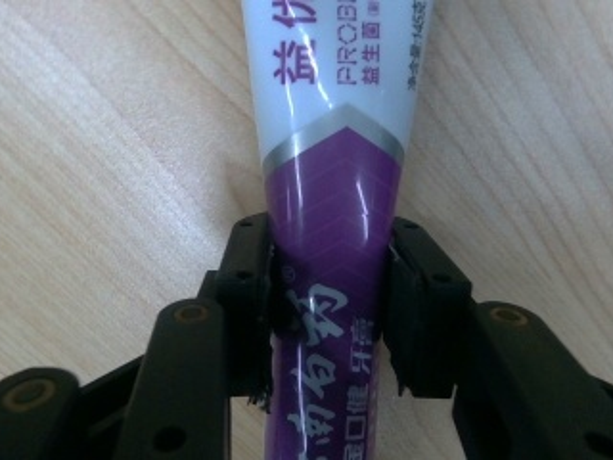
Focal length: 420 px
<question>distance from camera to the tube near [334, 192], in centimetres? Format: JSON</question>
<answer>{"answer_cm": 6.9}</answer>
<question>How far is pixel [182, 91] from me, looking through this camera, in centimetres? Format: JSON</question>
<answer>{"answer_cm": 9.7}</answer>
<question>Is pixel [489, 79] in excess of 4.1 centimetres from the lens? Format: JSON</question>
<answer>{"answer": true}</answer>
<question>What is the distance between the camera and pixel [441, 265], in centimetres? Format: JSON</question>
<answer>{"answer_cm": 7.5}</answer>
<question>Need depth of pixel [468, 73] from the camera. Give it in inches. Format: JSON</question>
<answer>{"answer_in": 3.9}</answer>
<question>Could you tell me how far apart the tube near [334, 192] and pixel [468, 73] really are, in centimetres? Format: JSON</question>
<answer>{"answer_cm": 5.5}</answer>
